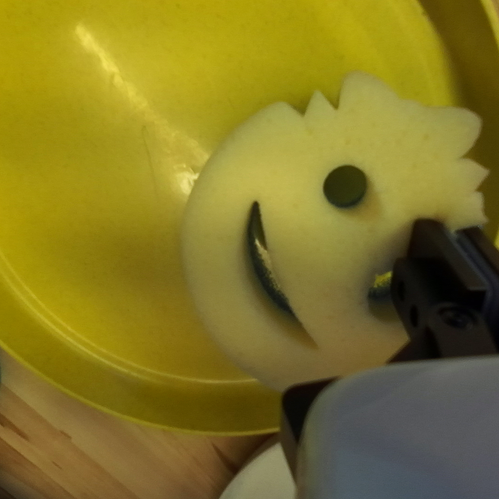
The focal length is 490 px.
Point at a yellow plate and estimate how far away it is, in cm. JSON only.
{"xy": [69, 101], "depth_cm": 21.2}
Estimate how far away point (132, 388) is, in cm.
26.0
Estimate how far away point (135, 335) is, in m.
0.256
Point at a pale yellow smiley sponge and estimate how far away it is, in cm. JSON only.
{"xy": [321, 179], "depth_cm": 15.4}
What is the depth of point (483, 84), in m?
0.182
